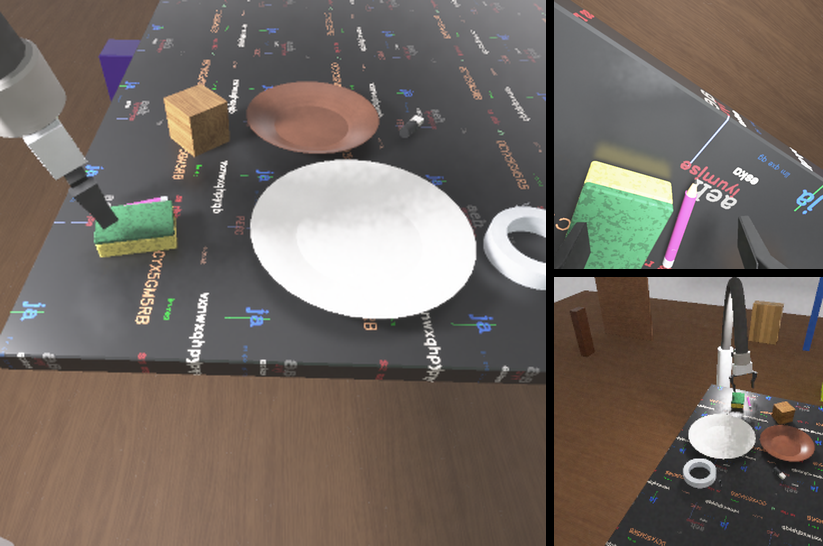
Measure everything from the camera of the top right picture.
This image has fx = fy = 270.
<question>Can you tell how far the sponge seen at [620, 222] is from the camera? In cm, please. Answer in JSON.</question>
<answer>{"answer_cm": 17.0}</answer>
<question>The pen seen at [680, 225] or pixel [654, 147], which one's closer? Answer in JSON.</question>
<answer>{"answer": "pixel [654, 147]"}</answer>
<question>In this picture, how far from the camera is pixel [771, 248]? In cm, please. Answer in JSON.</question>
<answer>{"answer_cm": 24.4}</answer>
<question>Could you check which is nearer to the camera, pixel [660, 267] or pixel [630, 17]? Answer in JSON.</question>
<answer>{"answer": "pixel [660, 267]"}</answer>
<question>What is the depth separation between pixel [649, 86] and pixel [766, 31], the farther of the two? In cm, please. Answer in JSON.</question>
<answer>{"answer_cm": 91.1}</answer>
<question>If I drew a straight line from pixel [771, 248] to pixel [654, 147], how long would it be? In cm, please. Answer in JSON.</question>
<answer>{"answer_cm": 14.8}</answer>
